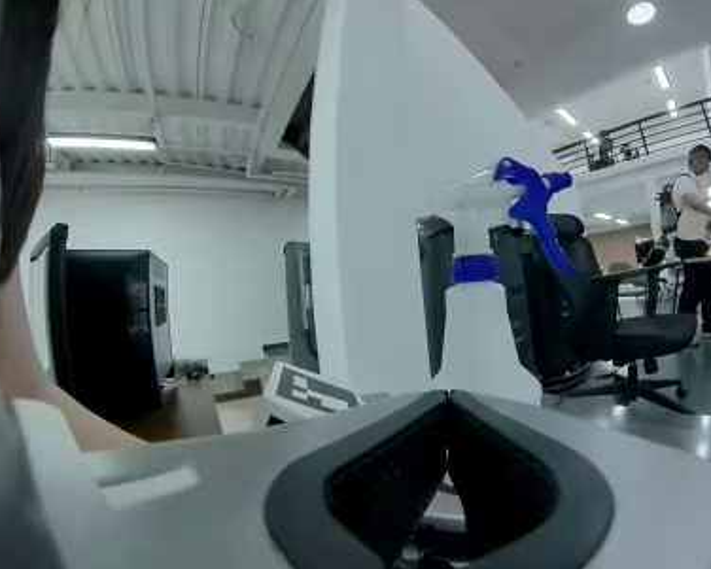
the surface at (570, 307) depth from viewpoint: 104.0 cm
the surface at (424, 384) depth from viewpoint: 72.9 cm
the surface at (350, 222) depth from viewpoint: 66.7 cm
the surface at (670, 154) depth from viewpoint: 238.3 cm
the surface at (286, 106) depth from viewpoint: 217.1 cm
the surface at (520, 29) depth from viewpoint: 340.9 cm
